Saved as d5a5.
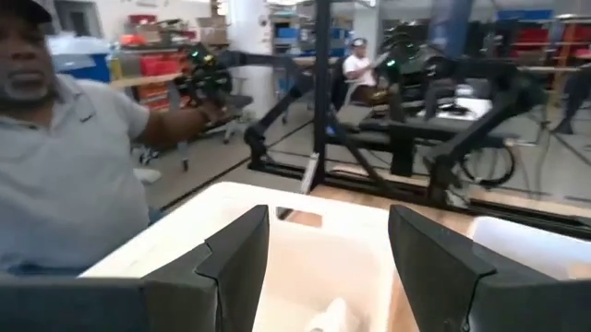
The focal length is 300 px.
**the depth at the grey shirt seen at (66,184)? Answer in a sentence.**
The grey shirt seen at (66,184) appears at a camera distance of 720 mm.

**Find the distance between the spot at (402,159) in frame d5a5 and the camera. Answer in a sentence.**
As far as I can tell, the spot at (402,159) in frame d5a5 is 1236 mm from the camera.

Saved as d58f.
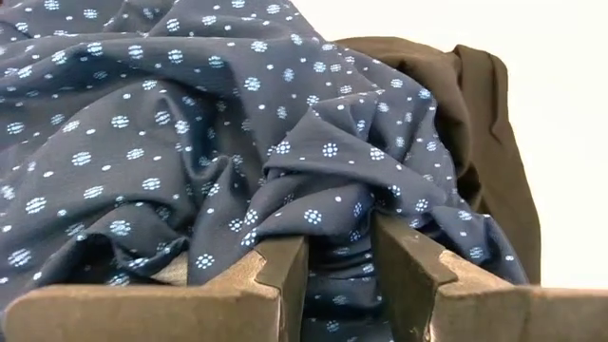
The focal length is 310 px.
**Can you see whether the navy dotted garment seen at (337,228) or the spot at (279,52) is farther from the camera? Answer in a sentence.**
Between the navy dotted garment seen at (337,228) and the spot at (279,52), the object deeper in the scene is the spot at (279,52).

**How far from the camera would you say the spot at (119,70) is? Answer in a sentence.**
The camera is separated from the spot at (119,70) by 126 mm.

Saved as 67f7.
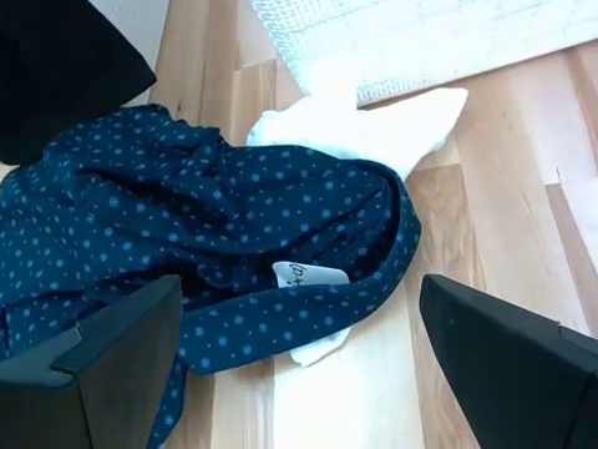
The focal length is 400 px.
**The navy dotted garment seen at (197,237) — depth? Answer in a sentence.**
Measured from the camera, the navy dotted garment seen at (197,237) is 224 mm away.

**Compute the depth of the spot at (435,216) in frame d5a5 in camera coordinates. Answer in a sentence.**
In camera coordinates, the spot at (435,216) in frame d5a5 has a depth of 788 mm.

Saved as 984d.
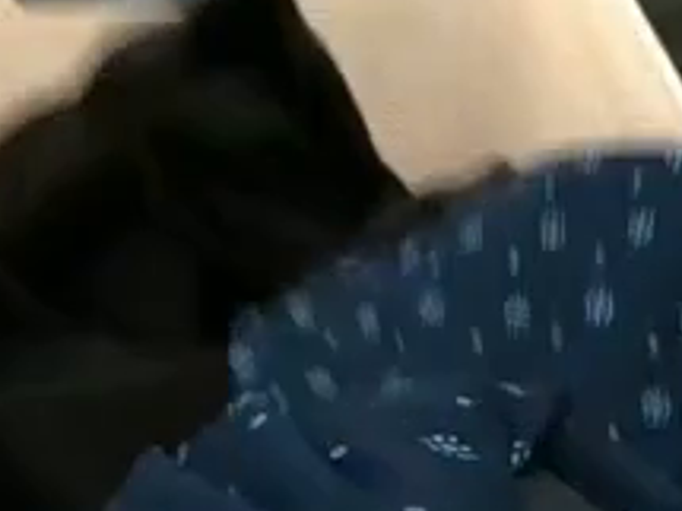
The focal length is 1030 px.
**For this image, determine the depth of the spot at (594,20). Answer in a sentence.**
The distance between the camera and the spot at (594,20) comes out to 302 mm.

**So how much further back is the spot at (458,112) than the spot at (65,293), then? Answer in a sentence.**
Relative to the camera, the spot at (458,112) is deeper than the spot at (65,293) by 133 mm.

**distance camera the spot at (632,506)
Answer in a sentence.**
The spot at (632,506) has a depth from the camera of 105 mm.

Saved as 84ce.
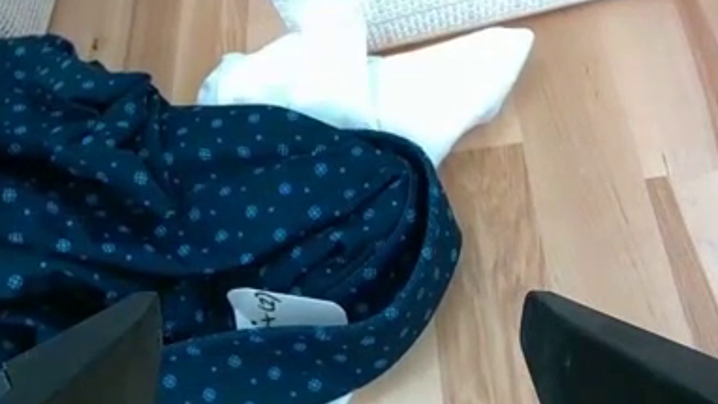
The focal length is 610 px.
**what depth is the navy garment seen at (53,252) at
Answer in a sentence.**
Seen from the camera, the navy garment seen at (53,252) lies at a depth of 194 mm.

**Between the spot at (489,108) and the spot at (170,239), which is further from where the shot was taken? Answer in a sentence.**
Of the spot at (170,239) and the spot at (489,108), the one farther from the camera is the spot at (489,108).

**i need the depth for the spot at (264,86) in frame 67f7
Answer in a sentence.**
The spot at (264,86) in frame 67f7 sits 363 mm from the camera.

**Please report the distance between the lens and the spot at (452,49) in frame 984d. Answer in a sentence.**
The camera sees the spot at (452,49) in frame 984d at a depth of 370 mm.

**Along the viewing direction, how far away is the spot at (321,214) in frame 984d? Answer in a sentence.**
The spot at (321,214) in frame 984d sits 276 mm from the camera.

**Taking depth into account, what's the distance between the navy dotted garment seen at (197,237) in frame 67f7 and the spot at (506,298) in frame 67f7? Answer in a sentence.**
Measured point to point, the navy dotted garment seen at (197,237) in frame 67f7 and the spot at (506,298) in frame 67f7 are 178 mm apart.

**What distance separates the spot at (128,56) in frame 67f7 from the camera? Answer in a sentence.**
As far as I can tell, the spot at (128,56) in frame 67f7 is 289 mm from the camera.

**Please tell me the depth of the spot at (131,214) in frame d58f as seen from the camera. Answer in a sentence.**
In camera coordinates, the spot at (131,214) in frame d58f has a depth of 105 mm.

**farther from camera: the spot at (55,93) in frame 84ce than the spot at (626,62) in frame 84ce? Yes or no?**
no

